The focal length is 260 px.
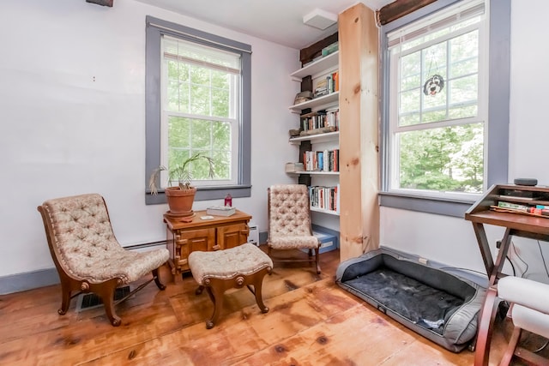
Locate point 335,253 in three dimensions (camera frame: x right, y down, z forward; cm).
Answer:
(74, 85, 321)

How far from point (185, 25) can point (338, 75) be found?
1.77 m

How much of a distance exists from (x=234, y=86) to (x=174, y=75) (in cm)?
71

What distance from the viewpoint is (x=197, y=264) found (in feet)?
6.09

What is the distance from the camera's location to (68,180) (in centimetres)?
238

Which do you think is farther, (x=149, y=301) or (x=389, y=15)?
(x=389, y=15)

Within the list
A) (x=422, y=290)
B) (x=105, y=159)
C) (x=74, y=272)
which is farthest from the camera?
(x=105, y=159)

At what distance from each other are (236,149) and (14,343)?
2.45 metres

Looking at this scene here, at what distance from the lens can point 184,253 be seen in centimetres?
241

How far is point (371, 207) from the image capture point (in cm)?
274

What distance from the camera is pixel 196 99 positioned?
3.05 meters

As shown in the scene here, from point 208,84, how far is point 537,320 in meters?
3.30

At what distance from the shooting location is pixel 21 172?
2.21m

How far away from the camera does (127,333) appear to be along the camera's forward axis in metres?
1.67

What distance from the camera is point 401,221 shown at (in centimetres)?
265

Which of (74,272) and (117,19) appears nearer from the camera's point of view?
(74,272)

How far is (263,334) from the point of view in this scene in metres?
1.66

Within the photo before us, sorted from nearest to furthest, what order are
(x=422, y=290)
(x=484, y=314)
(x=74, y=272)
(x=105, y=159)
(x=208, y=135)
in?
1. (x=484, y=314)
2. (x=74, y=272)
3. (x=422, y=290)
4. (x=105, y=159)
5. (x=208, y=135)

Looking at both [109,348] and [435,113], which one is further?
[435,113]

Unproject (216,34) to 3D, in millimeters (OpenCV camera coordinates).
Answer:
(-671, -1720, 3066)

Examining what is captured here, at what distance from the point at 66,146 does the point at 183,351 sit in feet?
6.71

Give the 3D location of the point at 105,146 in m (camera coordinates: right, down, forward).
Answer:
(-1.61, -0.35, 2.52)

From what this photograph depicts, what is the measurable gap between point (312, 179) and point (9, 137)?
311cm
